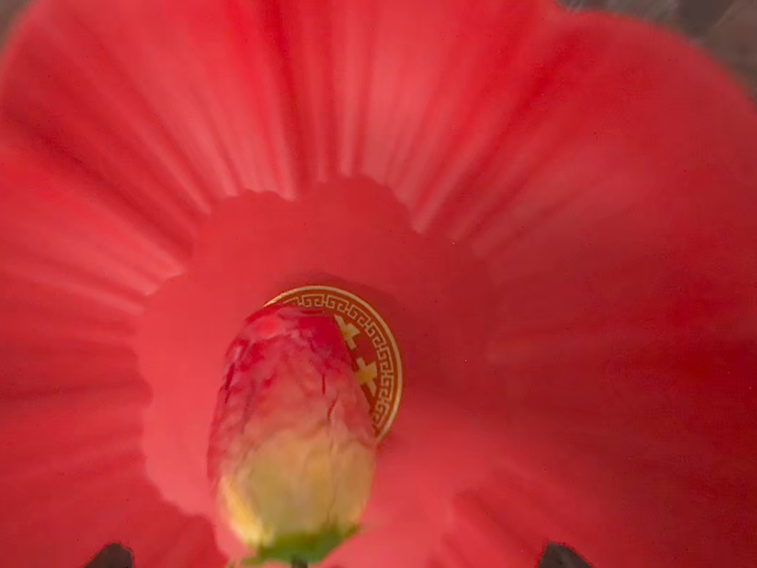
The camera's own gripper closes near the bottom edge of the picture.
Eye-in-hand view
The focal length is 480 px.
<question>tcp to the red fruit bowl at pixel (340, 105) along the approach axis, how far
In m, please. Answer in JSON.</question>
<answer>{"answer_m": 0.108}</answer>
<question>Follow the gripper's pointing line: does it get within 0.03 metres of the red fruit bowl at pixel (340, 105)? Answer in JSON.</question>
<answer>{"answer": false}</answer>
